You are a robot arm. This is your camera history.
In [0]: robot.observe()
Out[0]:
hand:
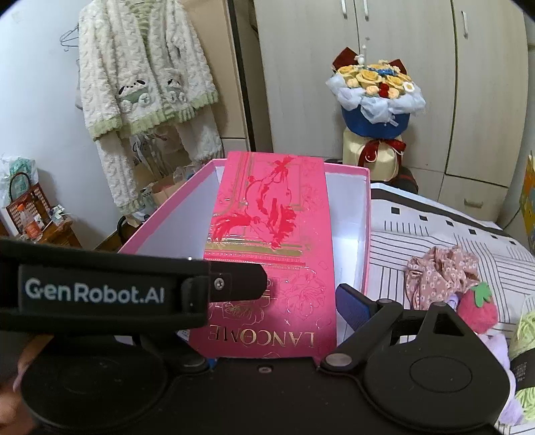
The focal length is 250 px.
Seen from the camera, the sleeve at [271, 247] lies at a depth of six inches.
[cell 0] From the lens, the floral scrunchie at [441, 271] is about nine inches away.
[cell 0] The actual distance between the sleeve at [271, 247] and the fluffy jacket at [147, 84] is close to thirty-four inches.
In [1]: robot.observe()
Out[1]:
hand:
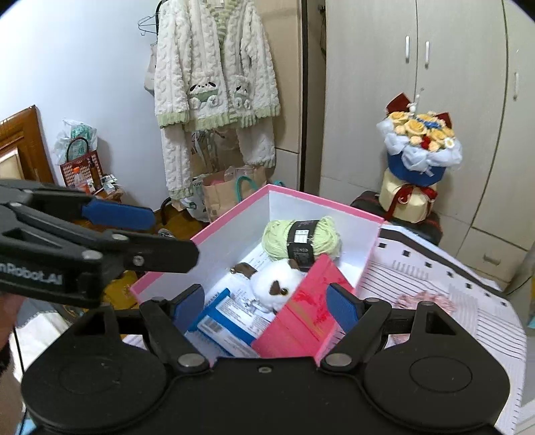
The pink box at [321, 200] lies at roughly fifteen inches from the camera.
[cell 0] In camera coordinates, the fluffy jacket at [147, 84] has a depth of twenty-seven inches.
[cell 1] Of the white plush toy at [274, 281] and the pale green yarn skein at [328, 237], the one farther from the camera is the pale green yarn skein.
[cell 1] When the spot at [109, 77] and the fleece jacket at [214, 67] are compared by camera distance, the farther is the spot at [109, 77].
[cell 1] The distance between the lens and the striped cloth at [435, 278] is fifteen inches.
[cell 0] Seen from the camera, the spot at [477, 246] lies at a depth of eleven inches.
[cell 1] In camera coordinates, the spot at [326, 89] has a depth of thirty-three inches.
